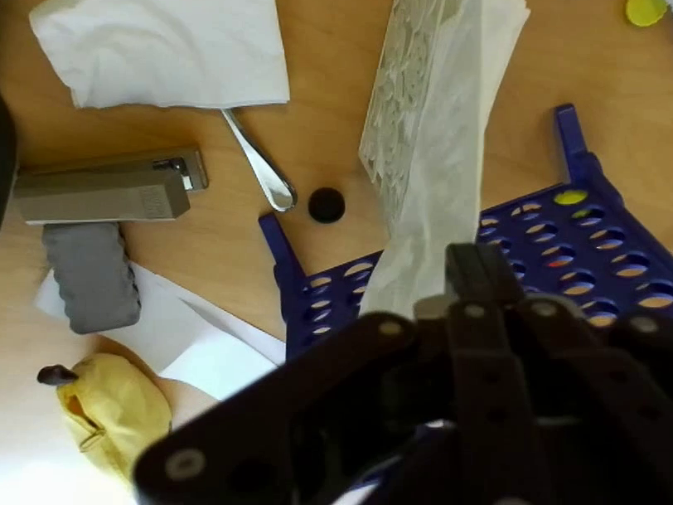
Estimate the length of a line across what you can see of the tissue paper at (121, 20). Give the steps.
Real size ≈ 15.6 cm
Edge pixels: (33, 30), (274, 5)
Size in pixels = √((274 - 33)² + (30 - 5)²) = 242 px
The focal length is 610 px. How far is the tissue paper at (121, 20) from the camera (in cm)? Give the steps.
Distance from the camera = focal length × real size / size in pixels = 610 × 15.6 / 242 = 39.3 cm
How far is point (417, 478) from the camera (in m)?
0.085
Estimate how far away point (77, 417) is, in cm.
50.5
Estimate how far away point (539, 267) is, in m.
0.405
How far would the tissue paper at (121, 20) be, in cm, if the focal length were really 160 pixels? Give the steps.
Distance from the camera = focal length × real size / size in pixels = 160 × 15.6 / 242 = 10.3 cm
